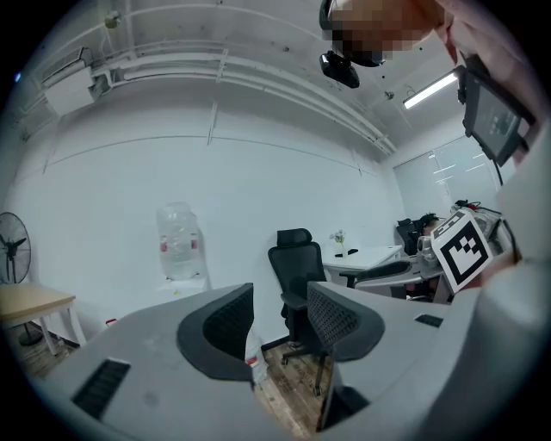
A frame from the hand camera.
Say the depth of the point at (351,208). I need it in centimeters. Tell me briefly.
Roughly 175.8 cm.
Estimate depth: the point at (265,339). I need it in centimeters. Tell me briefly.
The depth is 94.2 cm.
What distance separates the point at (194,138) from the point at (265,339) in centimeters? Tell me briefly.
~203.9 cm
